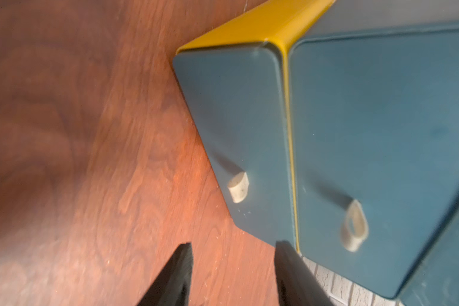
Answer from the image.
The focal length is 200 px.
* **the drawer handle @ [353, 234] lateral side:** right
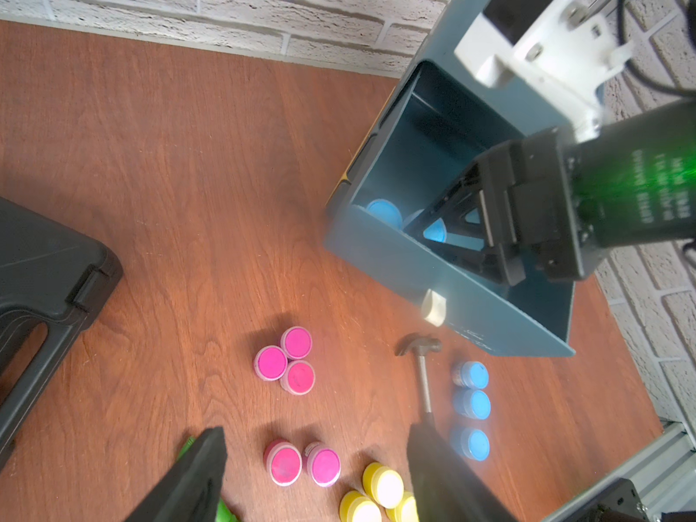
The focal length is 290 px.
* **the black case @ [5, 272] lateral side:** left
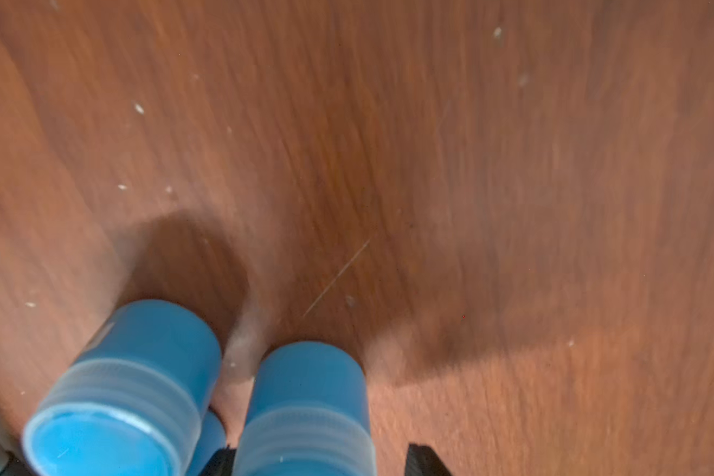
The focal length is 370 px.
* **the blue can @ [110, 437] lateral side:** left
